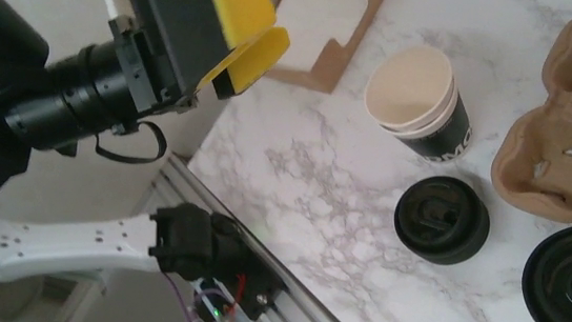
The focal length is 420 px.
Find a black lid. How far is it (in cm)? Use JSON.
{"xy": [443, 223], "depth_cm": 41.2}
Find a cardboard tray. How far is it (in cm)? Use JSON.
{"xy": [323, 77], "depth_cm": 60.2}
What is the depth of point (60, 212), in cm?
75.3
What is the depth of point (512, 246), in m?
0.411
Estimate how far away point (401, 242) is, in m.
0.484
